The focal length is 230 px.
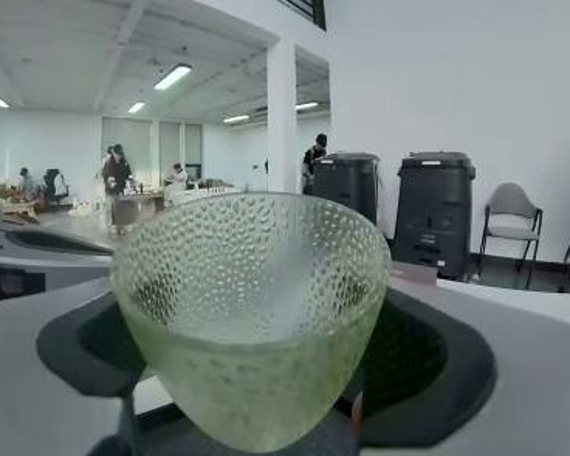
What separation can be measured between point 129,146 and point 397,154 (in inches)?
210.03

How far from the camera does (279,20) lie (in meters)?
1.818

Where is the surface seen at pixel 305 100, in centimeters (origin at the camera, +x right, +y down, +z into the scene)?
(51.3, -268.7, 450.6)

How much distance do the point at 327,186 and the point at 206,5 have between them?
1.937 m

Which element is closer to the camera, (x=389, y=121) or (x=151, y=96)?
(x=389, y=121)

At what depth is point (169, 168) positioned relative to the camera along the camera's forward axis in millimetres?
4762

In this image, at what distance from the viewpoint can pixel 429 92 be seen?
6.456ft

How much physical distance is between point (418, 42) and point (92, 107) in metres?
6.153

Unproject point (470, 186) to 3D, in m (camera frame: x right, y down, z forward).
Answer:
(1.384, -0.222, 1.537)

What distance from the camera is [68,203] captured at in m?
4.049

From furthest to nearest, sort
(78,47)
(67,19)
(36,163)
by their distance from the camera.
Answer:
(36,163)
(78,47)
(67,19)

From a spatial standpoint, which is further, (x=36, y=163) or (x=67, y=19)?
(x=36, y=163)

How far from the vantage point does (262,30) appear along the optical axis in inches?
67.86

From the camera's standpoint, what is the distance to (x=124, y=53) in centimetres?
207.8

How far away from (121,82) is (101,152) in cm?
195.5

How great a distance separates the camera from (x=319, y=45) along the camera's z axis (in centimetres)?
236.6

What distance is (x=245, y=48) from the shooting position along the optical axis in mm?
2433
